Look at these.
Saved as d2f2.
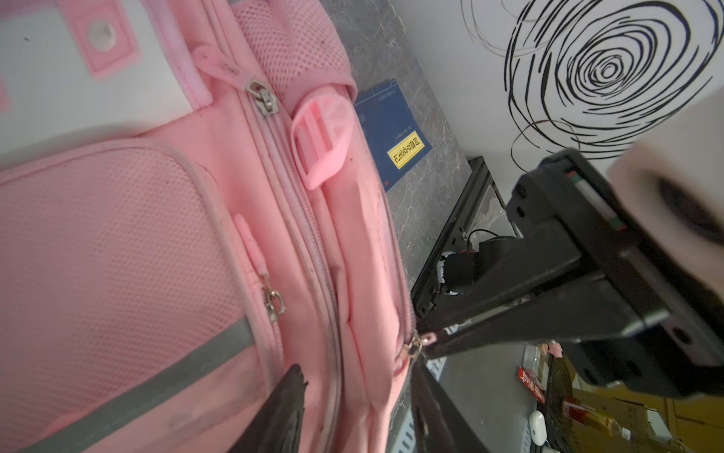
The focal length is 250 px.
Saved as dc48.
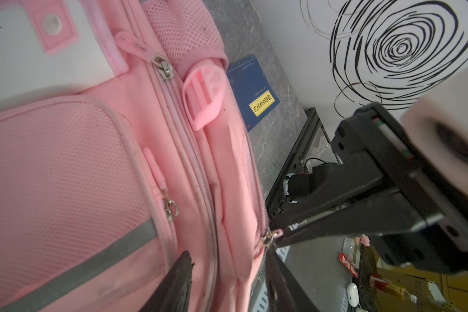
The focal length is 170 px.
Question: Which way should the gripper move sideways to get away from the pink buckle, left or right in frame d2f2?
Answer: right

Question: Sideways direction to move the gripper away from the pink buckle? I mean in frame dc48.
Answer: right

